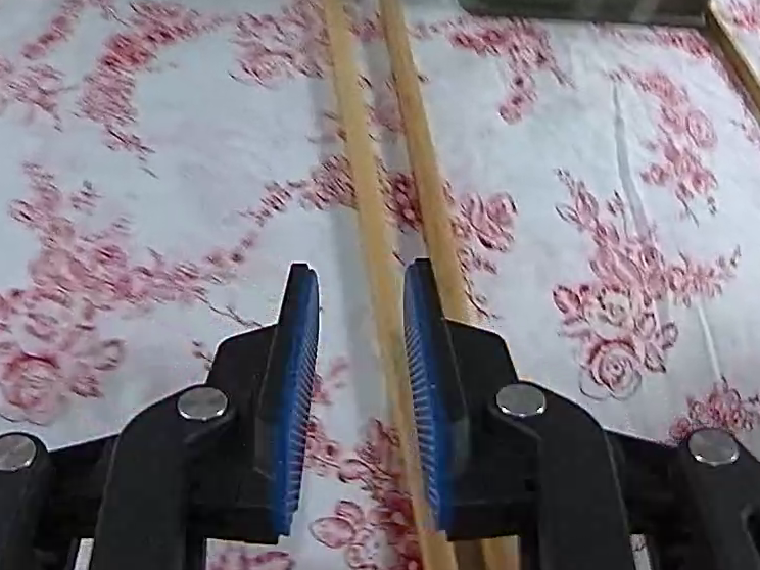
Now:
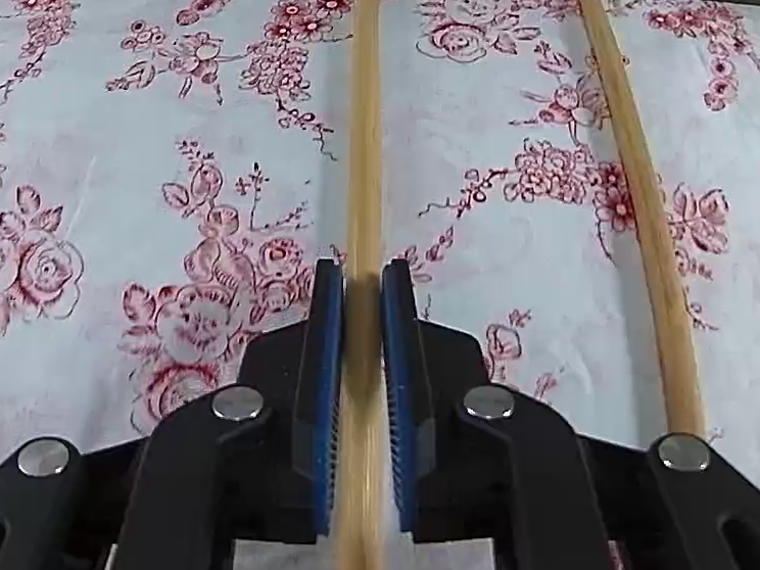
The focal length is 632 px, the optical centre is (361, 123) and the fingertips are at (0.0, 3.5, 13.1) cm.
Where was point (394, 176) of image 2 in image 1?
[205, 188]
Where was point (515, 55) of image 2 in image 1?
[319, 78]
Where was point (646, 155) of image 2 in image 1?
[433, 165]
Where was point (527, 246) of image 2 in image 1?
[319, 248]
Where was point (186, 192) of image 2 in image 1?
[29, 208]
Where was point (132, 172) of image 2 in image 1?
out of view
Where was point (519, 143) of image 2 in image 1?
[316, 158]
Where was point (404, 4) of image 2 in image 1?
[222, 35]
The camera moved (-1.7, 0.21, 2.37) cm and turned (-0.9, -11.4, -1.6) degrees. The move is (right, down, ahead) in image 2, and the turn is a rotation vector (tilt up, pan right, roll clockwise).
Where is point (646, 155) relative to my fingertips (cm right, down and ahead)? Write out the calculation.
Match in image 1: (433, 165)
Lens distortion: too large to triangulate
Depth by eye ≈ 15.0 cm
Right of the camera ≈ 7.3 cm
Down from the camera ≈ 0.8 cm
Offset = (right, down, depth) − fingertips = (7.3, 0.8, 15.0) − (0.0, 3.5, 13.1) = (7.3, -2.7, 1.9) cm
Is that point where the fingertips would close? no
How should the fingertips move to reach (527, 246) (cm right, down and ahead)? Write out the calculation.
Match in image 1: (319, 248)
Lens distortion: too large to triangulate
Depth by eye ≈ 13.8 cm
Right of the camera ≈ 3.8 cm
Down from the camera ≈ 2.8 cm
Offset = (right, down, depth) − fingertips = (3.8, 2.8, 13.8) − (0.0, 3.5, 13.1) = (3.8, -0.7, 0.7) cm
Is that point where the fingertips would close? maybe
